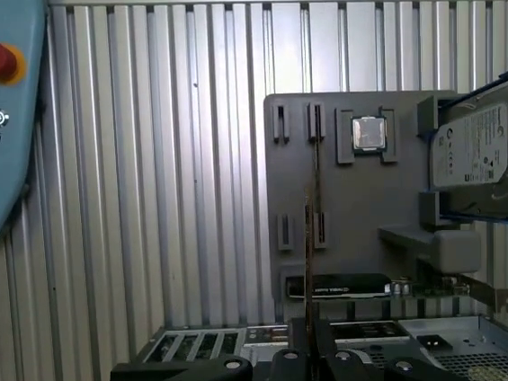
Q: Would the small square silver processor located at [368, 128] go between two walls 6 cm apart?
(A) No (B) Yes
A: B
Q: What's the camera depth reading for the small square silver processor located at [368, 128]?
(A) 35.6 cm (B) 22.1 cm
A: A
